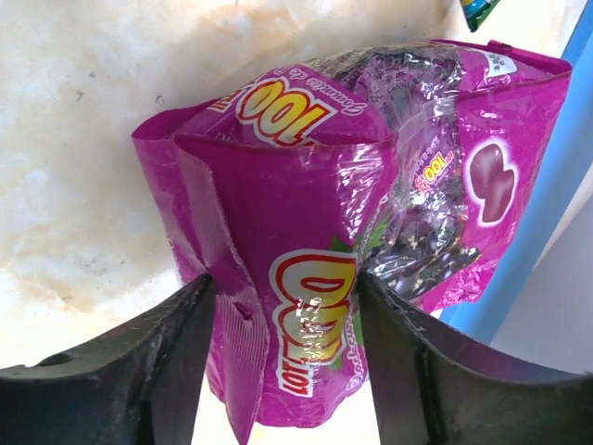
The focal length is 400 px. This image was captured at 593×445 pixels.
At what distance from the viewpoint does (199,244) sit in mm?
120

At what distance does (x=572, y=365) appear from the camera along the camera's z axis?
0.607m

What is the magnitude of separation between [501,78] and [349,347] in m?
0.107

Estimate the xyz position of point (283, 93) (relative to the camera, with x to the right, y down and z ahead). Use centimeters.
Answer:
(-0.4, -3.7, 11.4)

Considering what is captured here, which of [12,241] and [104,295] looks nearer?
[12,241]

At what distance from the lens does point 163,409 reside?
0.284ft

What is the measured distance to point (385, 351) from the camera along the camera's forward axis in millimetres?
105

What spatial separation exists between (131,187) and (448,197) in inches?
4.31

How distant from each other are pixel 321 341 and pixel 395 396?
3.3cm

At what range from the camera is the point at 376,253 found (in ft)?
0.432

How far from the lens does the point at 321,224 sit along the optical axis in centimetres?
10.2

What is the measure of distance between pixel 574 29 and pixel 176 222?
0.323 meters

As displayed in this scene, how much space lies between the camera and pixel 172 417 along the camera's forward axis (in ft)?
0.308

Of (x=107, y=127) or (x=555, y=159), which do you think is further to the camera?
(x=555, y=159)

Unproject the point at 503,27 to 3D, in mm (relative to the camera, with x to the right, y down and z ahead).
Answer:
(119, -112, 228)

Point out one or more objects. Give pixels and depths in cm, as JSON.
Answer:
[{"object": "desk", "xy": [16, 139], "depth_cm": 10.5}, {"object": "purple candy bag", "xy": [423, 158], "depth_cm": 13.1}]

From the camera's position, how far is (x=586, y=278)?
62.3cm

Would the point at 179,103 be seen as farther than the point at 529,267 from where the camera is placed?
No
